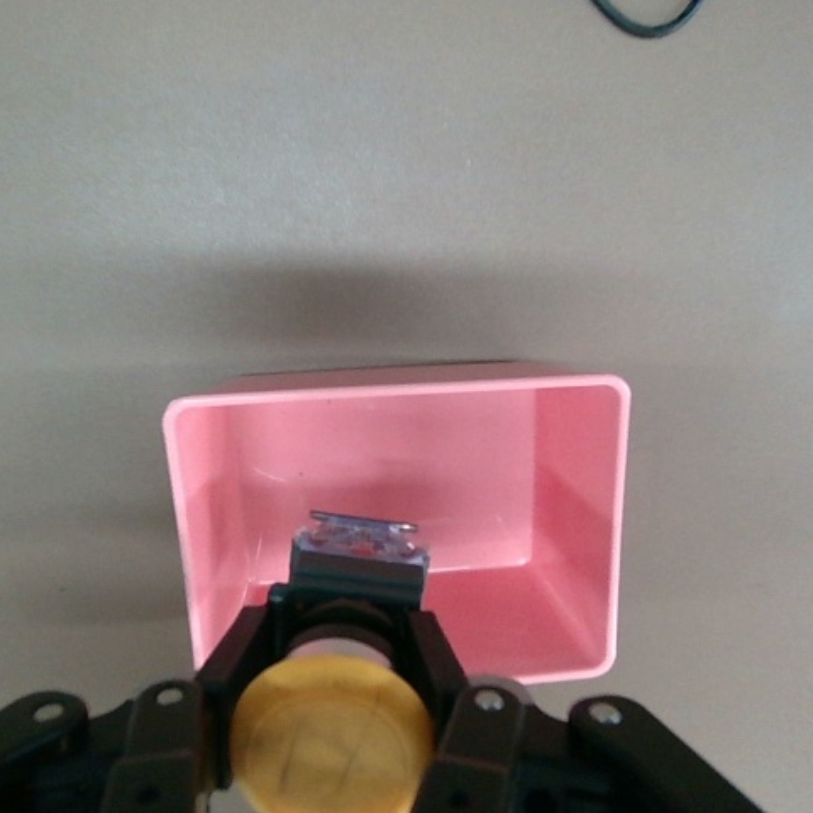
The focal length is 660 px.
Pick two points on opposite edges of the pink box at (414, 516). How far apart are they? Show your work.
Real size ≈ 14.3 cm
Opposite edges: (175, 504), (620, 527)
Size in the image = √((620 - 175)² + (527 - 504)²) = 446 px
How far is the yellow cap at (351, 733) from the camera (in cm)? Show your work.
Real size ≈ 3.7 cm
Opposite edges: (231, 733), (432, 733)
Size in the image = 432 - 231 = 201 px
Distance = focal length · real size / size in the image = 660 · 3.7 / 201 = 12.1 cm
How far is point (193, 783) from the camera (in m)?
0.09
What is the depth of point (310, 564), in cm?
16.0
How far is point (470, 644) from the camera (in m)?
0.25
